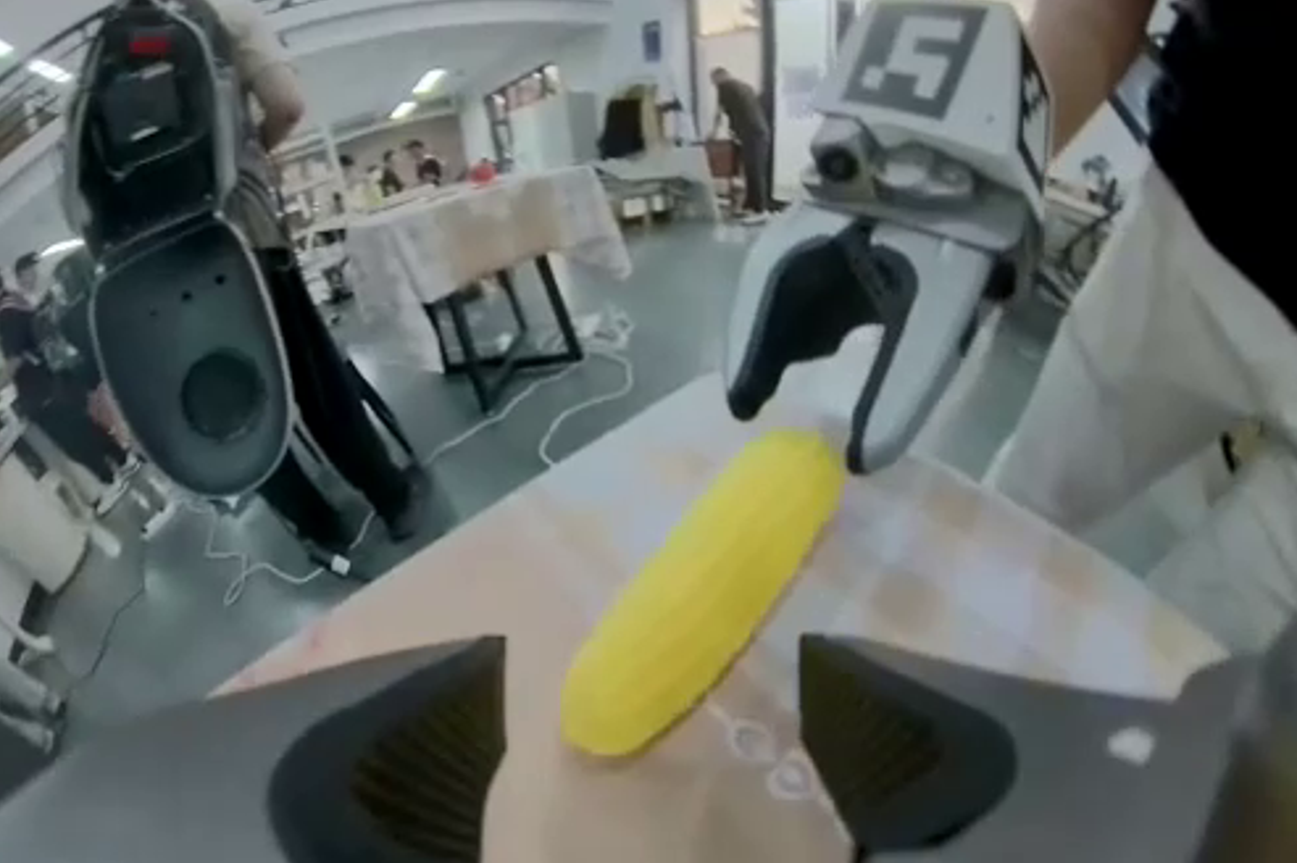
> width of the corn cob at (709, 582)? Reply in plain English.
The width of the corn cob at (709, 582) is 5.0 cm.
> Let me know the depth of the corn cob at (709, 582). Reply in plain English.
The range from the camera to the corn cob at (709, 582) is 13.6 cm.
